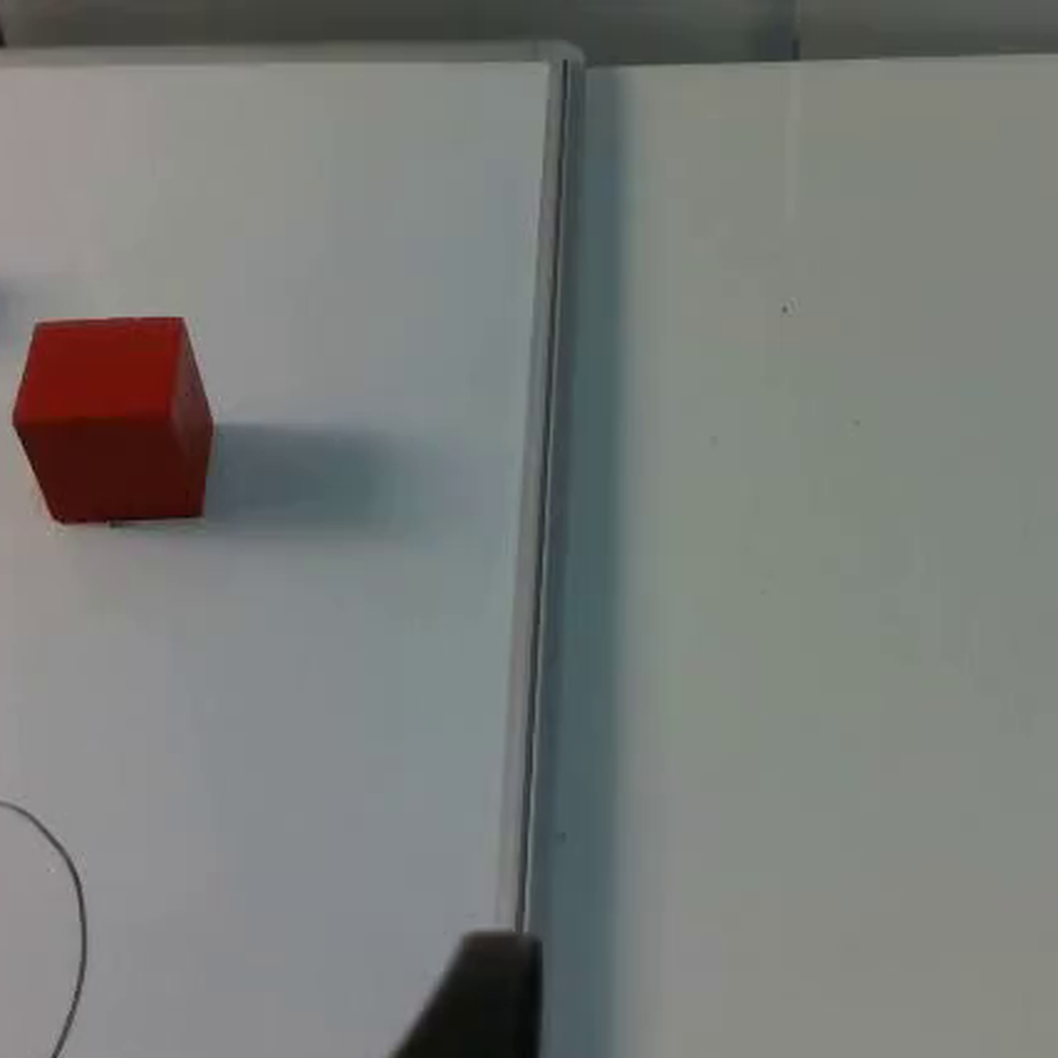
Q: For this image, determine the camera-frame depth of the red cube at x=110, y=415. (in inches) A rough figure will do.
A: 19
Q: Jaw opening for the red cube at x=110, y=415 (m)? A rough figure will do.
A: 0.07
